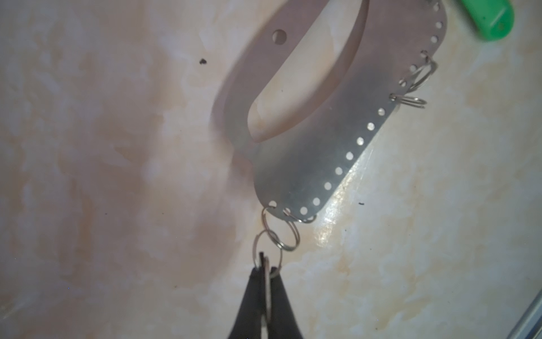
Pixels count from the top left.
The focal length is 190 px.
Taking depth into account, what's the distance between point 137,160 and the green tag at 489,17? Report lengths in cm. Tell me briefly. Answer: approx 23.2 cm
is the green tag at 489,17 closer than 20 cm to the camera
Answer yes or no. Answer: yes
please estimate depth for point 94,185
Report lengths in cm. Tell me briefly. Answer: Close to 13.6 cm.
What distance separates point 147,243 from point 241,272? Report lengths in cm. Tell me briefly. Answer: 7.5 cm
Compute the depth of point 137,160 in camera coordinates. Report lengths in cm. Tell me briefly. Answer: Maybe 13.2 cm.
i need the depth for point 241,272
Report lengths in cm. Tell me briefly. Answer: It's 14.9 cm away.
